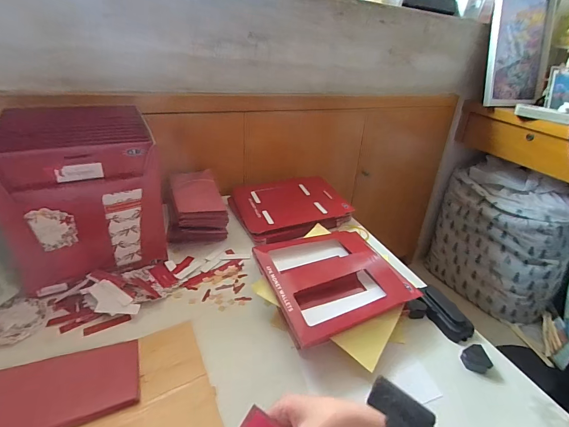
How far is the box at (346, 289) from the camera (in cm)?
55.6
